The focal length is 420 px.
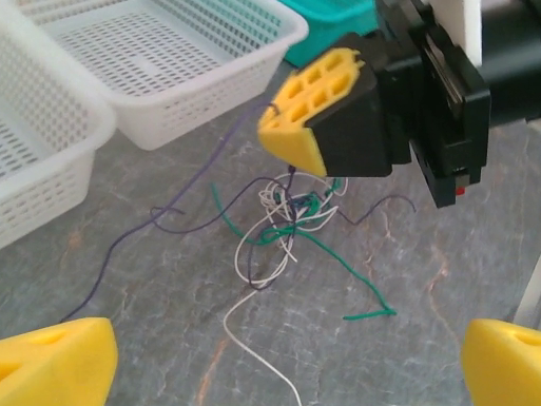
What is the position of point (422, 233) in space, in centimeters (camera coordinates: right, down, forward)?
(16.4, 3.3, 44.4)

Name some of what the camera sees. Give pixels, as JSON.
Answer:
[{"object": "cables", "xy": [286, 220]}, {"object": "green cable", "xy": [363, 278]}]

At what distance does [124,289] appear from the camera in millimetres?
363

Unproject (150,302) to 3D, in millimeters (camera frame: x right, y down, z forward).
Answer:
(-102, 84, 359)

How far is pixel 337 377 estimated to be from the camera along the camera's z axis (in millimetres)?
341

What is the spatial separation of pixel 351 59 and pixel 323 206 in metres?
0.269

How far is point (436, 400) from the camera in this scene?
0.338 m

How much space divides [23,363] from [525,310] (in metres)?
0.444

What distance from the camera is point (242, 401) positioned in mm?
321

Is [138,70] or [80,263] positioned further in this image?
[138,70]

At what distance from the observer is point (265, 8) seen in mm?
510

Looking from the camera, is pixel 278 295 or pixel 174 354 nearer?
pixel 174 354

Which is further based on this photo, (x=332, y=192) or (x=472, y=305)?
(x=332, y=192)

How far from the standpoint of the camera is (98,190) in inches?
16.67

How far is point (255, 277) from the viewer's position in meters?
0.386

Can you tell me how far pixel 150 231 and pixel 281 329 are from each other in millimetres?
154

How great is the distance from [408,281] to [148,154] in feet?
1.002

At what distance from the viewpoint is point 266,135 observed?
21.3cm
